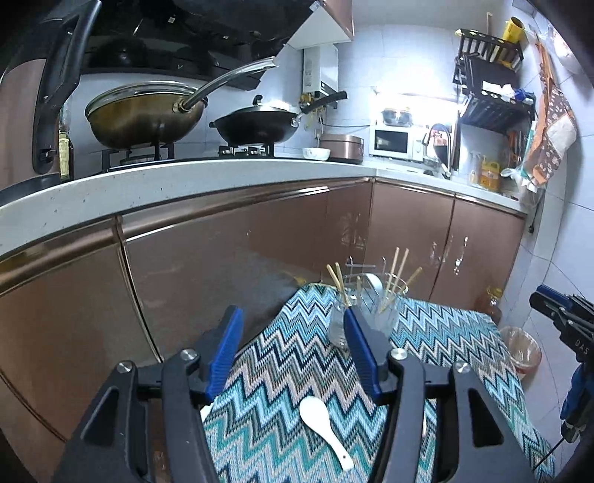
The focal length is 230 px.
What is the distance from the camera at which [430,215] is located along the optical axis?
39.74 inches

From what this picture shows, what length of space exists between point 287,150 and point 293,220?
1.00 m

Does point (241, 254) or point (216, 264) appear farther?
point (241, 254)

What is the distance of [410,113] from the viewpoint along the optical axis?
1294 millimetres

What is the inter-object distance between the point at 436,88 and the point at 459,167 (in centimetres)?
63.4

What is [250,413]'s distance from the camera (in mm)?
277

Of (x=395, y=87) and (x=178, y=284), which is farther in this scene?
(x=395, y=87)

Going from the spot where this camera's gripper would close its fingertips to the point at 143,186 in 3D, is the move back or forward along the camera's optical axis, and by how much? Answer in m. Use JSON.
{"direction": "forward", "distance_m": 0.083}

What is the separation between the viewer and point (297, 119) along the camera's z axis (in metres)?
0.68

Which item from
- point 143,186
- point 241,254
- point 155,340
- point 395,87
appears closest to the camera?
point 143,186

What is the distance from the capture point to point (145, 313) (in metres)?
0.25

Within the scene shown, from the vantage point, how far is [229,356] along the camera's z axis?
90 millimetres

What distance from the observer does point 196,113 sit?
1.462 ft

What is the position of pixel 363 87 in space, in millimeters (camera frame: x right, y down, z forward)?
(551, -1288, 1411)

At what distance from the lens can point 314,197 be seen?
586 millimetres

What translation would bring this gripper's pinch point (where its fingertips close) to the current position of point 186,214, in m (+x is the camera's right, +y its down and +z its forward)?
(-0.144, -0.082, 0.151)

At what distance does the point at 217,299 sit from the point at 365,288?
278 mm

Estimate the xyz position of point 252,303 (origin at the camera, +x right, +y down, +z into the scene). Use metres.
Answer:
(-0.087, 0.111, 0.462)

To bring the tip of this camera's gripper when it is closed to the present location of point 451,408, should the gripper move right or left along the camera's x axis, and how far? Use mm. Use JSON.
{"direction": "right", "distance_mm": 54}

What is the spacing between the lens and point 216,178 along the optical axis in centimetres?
30.4

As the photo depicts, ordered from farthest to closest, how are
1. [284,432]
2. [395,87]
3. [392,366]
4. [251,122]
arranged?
1. [395,87]
2. [251,122]
3. [284,432]
4. [392,366]

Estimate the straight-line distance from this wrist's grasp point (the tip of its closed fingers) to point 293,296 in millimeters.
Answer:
477

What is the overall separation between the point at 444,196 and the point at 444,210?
7.4cm

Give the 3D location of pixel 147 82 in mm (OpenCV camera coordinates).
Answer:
(-281, -321, 278)

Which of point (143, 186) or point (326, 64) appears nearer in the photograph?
point (143, 186)

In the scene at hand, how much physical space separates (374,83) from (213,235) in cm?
180.9

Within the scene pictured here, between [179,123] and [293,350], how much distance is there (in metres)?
0.55
